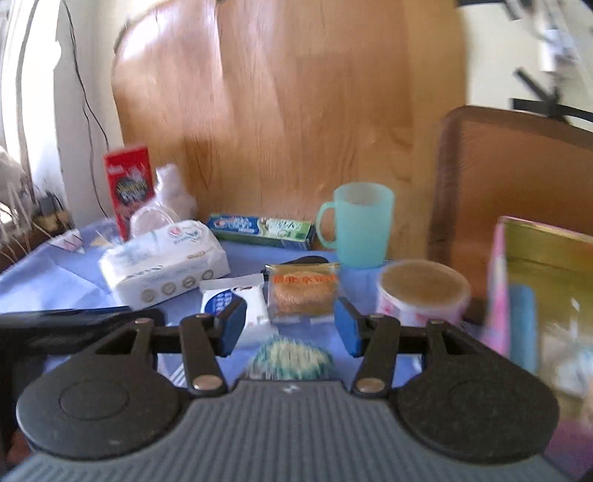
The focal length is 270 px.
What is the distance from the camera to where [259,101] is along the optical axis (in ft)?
1.458

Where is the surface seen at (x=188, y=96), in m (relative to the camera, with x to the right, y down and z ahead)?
(-0.205, -0.295, 0.495)

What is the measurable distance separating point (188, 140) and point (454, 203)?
51.7 cm

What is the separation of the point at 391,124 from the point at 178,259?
14.11 inches

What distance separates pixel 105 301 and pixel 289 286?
0.252 meters

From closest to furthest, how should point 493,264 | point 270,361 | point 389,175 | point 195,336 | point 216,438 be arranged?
point 216,438
point 195,336
point 270,361
point 493,264
point 389,175

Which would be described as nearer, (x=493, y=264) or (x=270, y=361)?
(x=270, y=361)

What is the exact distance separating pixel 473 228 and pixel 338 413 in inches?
16.01

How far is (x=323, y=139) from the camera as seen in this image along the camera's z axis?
0.432 meters

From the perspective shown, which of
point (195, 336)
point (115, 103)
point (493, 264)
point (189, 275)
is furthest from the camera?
point (115, 103)

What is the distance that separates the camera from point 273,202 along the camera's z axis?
51.6cm

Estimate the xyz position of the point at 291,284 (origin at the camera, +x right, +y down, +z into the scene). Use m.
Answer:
(0.005, 0.047, 0.290)

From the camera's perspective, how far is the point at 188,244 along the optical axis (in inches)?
13.22

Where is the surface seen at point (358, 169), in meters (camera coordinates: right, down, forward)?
(0.116, -0.114, 0.429)

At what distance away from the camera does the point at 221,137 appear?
50.6 centimetres

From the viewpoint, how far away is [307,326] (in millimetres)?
266

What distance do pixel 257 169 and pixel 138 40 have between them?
47.0 cm

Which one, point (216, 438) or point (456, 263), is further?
point (456, 263)

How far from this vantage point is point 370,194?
0.359 metres

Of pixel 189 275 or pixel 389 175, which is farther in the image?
pixel 389 175

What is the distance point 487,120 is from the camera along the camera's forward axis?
29.5 centimetres

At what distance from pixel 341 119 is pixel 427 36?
201mm

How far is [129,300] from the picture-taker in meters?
0.280
